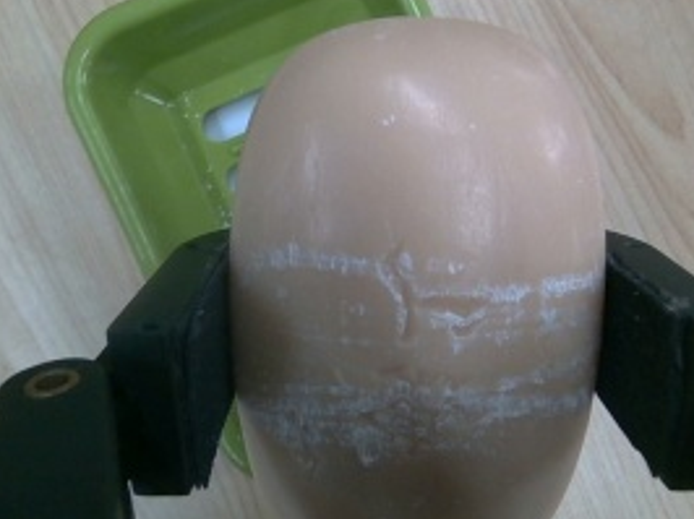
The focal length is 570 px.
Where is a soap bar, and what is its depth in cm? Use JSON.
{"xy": [418, 254], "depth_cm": 7.2}
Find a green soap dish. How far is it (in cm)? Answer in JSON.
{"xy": [176, 56], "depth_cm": 15.3}
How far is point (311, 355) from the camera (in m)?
0.076
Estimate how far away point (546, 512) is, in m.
0.085
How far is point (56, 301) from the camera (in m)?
0.172
